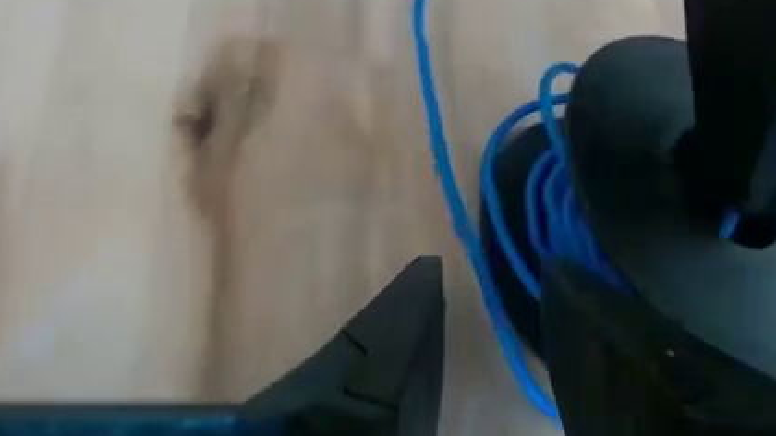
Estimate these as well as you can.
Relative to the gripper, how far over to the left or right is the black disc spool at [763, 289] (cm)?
4.3 cm right
